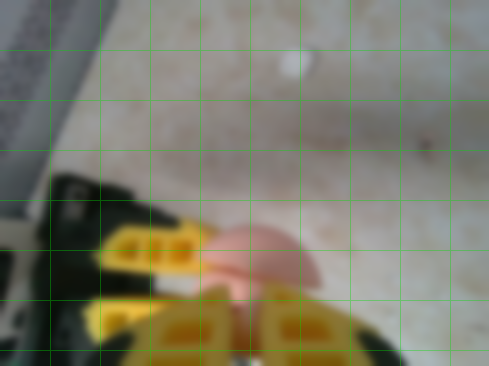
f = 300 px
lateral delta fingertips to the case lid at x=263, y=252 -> Compared with the fingertips, the case lid at x=263, y=252 sits off to the side by 0.006 m to the right.
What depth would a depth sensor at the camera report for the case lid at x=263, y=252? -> From the lens, the case lid at x=263, y=252 is about 0.103 m away.
